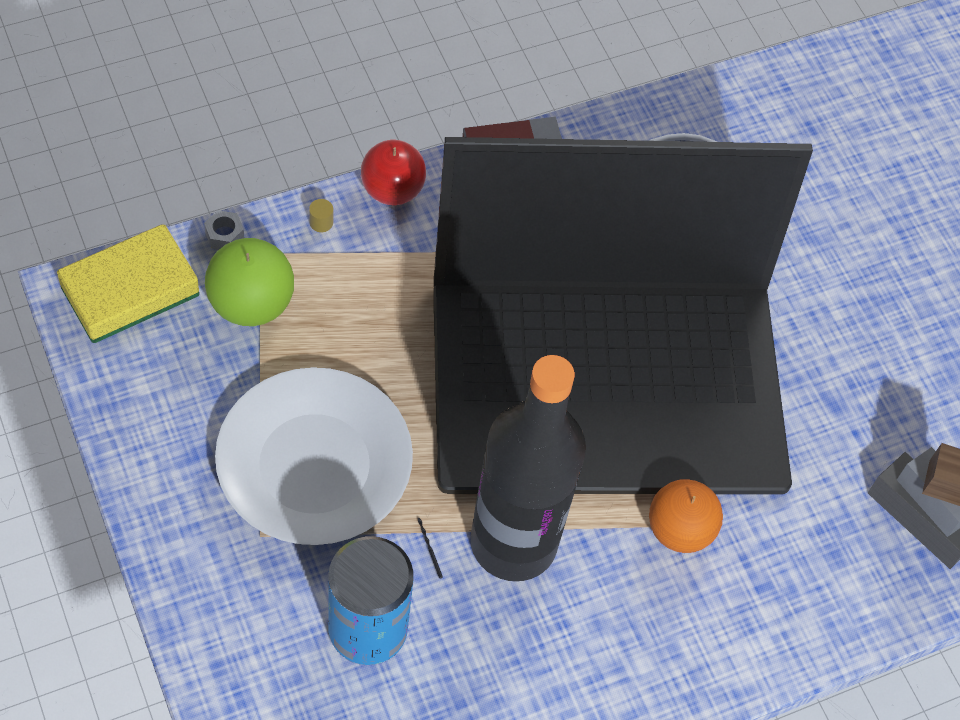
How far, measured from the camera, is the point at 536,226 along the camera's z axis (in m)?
1.55

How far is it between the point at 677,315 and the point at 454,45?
1080 mm

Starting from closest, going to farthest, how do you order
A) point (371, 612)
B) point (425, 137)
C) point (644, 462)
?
point (371, 612) < point (644, 462) < point (425, 137)

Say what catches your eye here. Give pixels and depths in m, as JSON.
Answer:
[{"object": "laptop", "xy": [616, 303], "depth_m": 1.619}, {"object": "sponge", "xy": [128, 283], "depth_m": 1.574}]

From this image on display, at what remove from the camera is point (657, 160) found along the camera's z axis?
1489 mm

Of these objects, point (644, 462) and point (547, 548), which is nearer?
point (547, 548)

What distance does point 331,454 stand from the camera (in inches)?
60.35

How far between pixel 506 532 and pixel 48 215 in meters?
1.20

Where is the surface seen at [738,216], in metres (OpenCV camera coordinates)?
(0.228, -0.127, 1.553)

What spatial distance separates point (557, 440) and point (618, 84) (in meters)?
1.36

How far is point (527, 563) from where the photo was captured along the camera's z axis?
146.0 cm

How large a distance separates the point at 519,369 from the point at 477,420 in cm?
6.4

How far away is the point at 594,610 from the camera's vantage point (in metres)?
1.49

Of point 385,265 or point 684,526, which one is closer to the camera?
point 684,526

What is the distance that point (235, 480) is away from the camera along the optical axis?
1.50m

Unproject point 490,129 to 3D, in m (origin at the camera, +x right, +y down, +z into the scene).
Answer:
(0.010, -0.222, 1.690)

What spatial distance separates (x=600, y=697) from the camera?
1.45 m

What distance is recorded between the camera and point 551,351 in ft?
5.21
